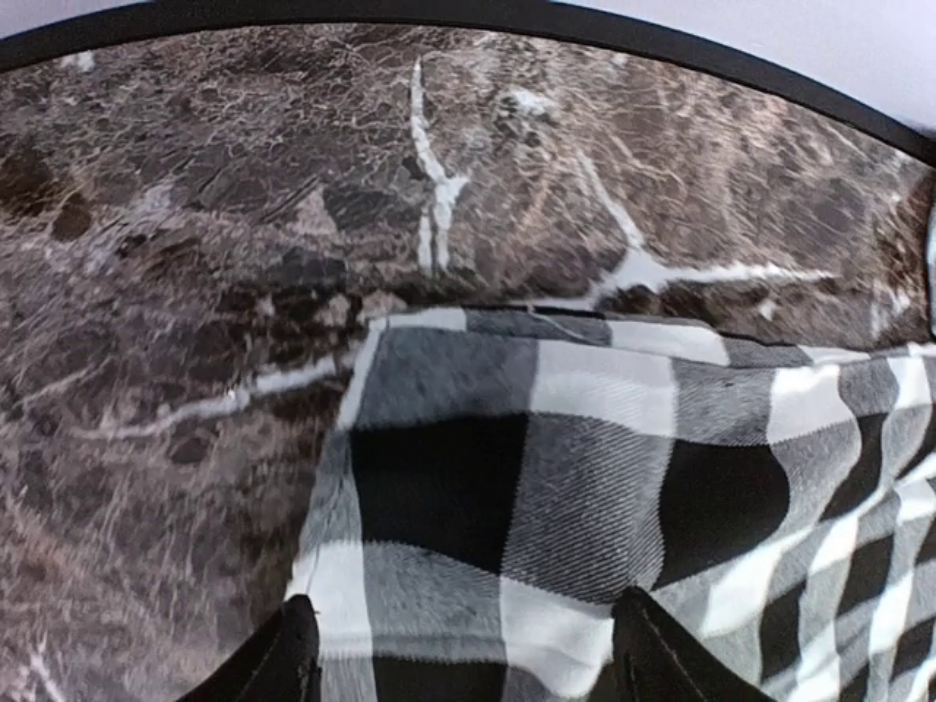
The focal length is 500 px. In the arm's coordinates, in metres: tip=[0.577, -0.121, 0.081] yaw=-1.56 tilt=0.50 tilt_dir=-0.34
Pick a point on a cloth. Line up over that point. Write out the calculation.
Cloth: at (492, 511)
Going straight down, the gripper lands at: (443, 562)
Gap right in the image ≈ 0.013 m
Gap up in the image ≈ 0.013 m
Image right, in the arm's axes = (cos(yaw), sin(yaw)) = (cos(-1.56), sin(-1.56)) = (0.011, -1.000)
Image up, in the arm's axes = (-sin(yaw), cos(yaw)) = (1.000, 0.011)
Move = gap right × image right + gap up × image up = 0.013 × (0.011, -1.000) + 0.013 × (1.000, 0.011) = (0.013, -0.013) m
Target = tip + move = (0.577, -0.121) + (0.013, -0.013) = (0.590, -0.134) m
Distance to move = √(0.013² + (-0.013)²) = 0.018 m
Lined up before the move (within 0.02 m)? 0.018 < 0.02, so yes
